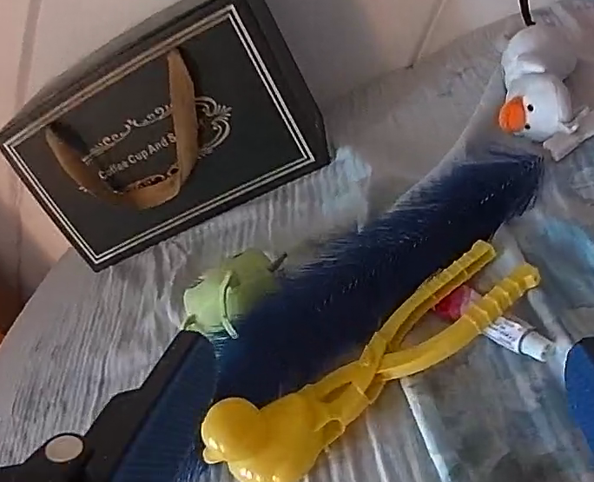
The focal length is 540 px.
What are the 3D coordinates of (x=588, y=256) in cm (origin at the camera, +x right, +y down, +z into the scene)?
(15.5, 1.1, 25.6)

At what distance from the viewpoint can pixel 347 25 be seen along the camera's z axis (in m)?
0.534

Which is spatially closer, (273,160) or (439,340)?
(439,340)

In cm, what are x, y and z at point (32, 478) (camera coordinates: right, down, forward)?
(-4.3, 3.8, 7.2)

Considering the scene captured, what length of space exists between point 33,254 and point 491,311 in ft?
2.017

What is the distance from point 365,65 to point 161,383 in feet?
1.710

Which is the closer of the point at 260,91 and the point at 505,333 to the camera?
the point at 505,333

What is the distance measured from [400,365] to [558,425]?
0.085 m

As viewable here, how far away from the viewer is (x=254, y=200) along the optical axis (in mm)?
488

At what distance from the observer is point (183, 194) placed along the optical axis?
0.496m

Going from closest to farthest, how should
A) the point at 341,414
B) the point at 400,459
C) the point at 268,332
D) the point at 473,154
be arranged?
the point at 400,459, the point at 341,414, the point at 268,332, the point at 473,154

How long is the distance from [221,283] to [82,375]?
0.186 meters

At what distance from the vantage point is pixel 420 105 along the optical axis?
0.470 meters

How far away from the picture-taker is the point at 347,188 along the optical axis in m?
0.422

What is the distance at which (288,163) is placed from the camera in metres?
0.482

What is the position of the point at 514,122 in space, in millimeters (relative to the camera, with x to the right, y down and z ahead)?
(153, -83, 350)

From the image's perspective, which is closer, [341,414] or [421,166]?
[341,414]

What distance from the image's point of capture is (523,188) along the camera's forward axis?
319 mm

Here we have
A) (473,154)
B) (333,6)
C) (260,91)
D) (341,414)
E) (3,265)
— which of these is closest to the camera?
(341,414)

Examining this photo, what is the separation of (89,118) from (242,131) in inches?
5.54

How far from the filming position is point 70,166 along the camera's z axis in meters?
0.457

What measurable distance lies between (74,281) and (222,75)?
0.918 feet

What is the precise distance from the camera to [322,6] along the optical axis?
519 millimetres
